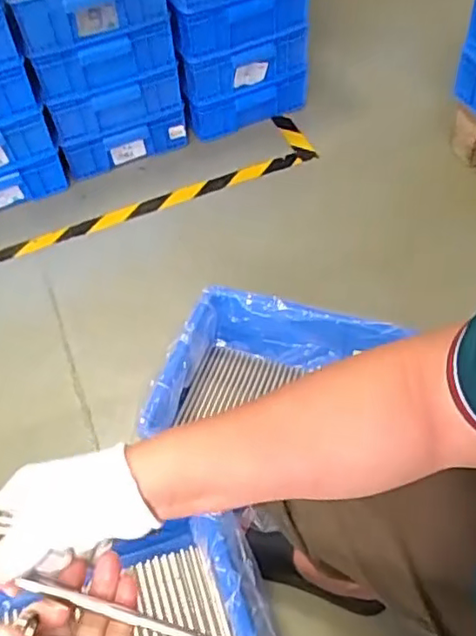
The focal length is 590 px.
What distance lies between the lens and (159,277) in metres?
1.303

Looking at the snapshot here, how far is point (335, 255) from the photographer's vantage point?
1.230 metres

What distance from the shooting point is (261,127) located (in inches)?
56.16

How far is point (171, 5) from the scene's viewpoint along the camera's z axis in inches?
44.07

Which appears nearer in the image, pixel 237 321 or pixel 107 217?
pixel 237 321

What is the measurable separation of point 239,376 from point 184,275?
36.7 centimetres

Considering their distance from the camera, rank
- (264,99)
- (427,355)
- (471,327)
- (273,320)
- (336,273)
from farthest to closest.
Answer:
1. (264,99)
2. (336,273)
3. (273,320)
4. (427,355)
5. (471,327)

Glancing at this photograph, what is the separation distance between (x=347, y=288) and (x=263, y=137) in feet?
1.499

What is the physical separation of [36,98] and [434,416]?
104.4 cm

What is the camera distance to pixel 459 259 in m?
1.189

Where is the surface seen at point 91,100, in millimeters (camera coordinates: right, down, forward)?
(-296, -439, 1200)

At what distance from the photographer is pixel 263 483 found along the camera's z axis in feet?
1.293

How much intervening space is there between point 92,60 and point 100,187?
0.293 m

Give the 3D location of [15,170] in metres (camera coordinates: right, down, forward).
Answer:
(-0.465, -0.308, 1.231)

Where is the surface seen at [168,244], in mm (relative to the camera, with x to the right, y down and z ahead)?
(-153, -161, 1298)

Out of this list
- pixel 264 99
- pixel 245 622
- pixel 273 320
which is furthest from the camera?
pixel 264 99

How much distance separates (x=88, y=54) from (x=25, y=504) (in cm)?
98.4

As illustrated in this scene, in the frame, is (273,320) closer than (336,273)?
Yes

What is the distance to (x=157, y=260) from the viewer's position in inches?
51.11

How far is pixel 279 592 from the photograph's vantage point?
32.03 inches

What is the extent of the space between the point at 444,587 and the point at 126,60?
3.529 ft

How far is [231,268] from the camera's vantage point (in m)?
1.286
